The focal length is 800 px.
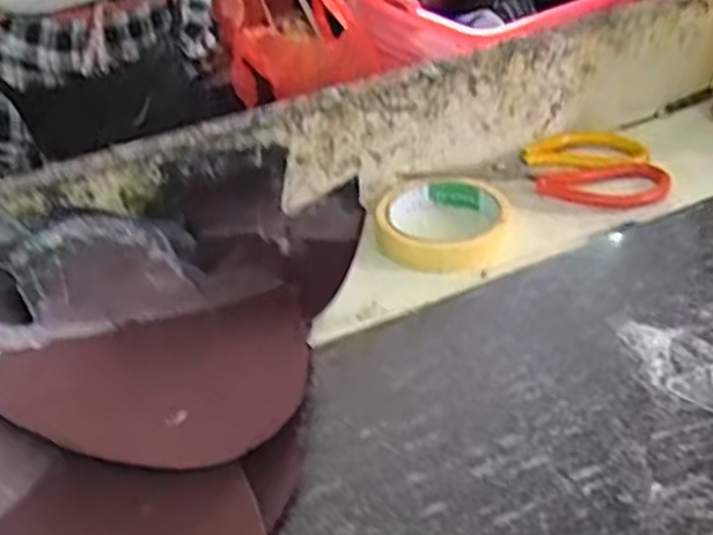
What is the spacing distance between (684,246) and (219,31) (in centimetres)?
101.6

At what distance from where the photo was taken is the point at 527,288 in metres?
0.485

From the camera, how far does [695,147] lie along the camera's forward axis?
0.647m

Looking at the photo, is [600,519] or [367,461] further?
[367,461]

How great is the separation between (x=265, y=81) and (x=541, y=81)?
0.741m

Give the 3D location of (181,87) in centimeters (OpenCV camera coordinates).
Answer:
(-26.9, -27.6, 122.8)

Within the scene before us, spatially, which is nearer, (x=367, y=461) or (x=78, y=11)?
(x=367, y=461)

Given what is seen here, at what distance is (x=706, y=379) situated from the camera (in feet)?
1.369

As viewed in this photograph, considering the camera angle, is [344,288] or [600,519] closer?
[600,519]

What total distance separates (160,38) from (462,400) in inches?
37.15

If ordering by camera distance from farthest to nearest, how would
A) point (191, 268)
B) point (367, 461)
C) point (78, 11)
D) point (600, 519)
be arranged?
point (78, 11) → point (191, 268) → point (367, 461) → point (600, 519)

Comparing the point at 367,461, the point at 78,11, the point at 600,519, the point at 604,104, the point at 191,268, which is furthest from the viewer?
the point at 78,11

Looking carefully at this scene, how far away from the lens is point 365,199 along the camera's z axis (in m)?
0.595

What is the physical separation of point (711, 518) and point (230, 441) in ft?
0.724

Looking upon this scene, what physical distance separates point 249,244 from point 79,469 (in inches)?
8.39

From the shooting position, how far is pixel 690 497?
0.362 meters

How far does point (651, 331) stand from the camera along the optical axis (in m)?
0.449

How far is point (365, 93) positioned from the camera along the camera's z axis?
54.8cm

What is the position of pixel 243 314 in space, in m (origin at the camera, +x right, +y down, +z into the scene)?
(-0.067, 0.028, 0.475)

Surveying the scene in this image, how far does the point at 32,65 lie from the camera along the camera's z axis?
110.4cm

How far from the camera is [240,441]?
1.263ft

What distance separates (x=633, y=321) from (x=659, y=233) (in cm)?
9.9

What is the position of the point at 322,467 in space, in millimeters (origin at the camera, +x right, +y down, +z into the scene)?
(-17, 98, 392)
